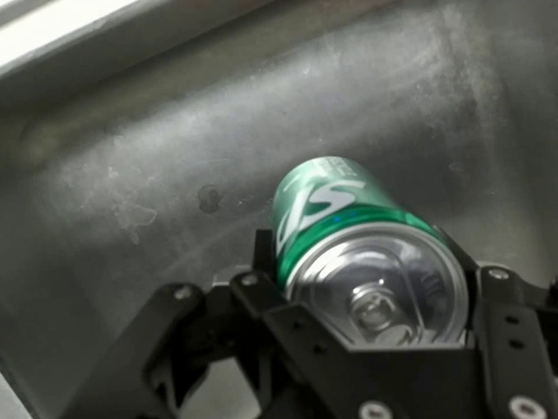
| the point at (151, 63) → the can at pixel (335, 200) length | 222 millimeters |
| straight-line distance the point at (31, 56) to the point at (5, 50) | 12 millimeters |
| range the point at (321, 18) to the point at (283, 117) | 73 millimeters |
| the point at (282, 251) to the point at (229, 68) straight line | 208 millimeters |
